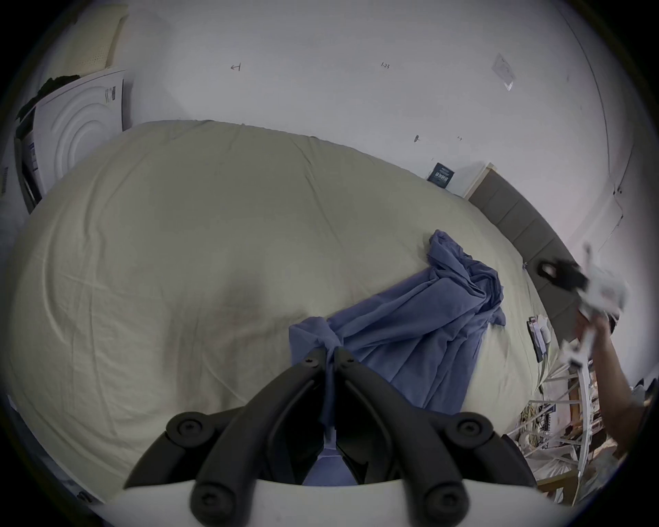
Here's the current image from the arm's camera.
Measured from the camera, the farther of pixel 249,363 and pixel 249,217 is pixel 249,217.
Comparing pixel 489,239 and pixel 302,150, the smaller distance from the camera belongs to pixel 302,150.
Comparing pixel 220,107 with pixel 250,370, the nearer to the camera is pixel 250,370.
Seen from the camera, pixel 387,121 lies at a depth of 794 mm.
